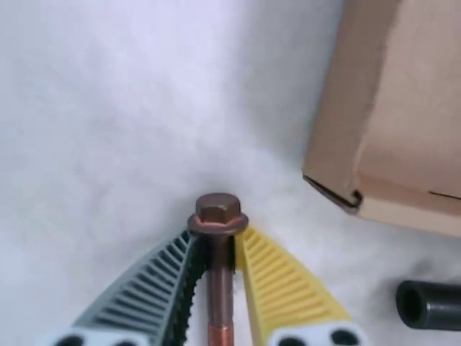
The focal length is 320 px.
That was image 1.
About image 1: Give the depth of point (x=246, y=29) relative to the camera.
12 cm from the camera.
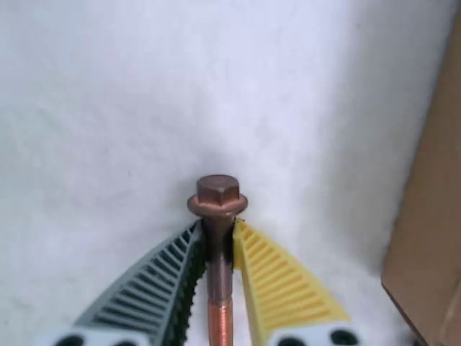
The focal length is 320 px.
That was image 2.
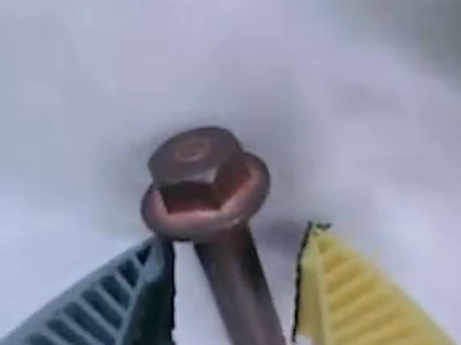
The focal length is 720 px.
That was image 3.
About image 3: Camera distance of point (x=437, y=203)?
Point (x=437, y=203) sits about 14 cm away.
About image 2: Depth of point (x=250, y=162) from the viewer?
That's 13 cm.
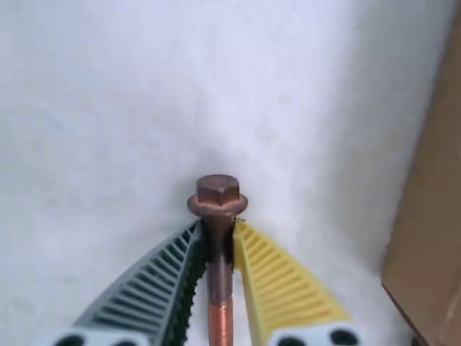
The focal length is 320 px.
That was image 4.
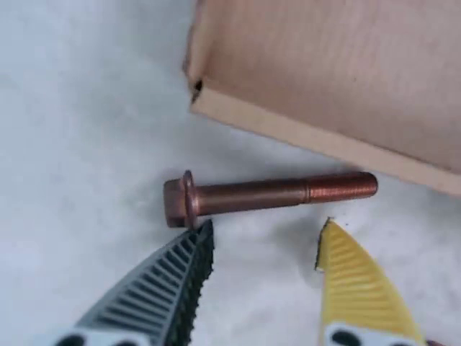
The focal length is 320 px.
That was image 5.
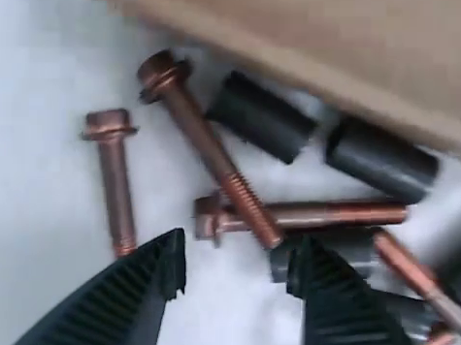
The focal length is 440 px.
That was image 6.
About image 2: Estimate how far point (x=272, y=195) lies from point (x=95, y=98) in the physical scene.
That's roughly 8 cm.
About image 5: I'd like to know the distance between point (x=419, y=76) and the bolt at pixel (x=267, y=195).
Best guess: 8 cm.
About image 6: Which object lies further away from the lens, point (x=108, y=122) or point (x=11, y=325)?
The more distant is point (x=11, y=325).
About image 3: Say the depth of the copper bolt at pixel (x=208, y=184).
It's roughly 11 cm from the lens.
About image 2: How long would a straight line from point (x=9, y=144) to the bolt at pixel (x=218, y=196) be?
They're about 8 cm apart.
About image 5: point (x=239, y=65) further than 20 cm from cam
No.
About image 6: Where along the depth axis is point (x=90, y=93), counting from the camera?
That's 15 cm.
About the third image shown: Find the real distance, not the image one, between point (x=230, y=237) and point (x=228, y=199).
I'd say 1 cm.
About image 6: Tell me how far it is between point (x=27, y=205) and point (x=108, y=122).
Looks like 5 cm.
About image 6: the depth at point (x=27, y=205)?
Point (x=27, y=205) sits about 16 cm away.
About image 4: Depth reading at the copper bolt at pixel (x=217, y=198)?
It's 11 cm away.
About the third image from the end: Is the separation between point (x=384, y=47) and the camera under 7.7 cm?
No.
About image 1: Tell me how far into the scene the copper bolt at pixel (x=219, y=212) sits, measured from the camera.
Maybe 11 cm.
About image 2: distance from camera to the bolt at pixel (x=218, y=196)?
I'd say 11 cm.
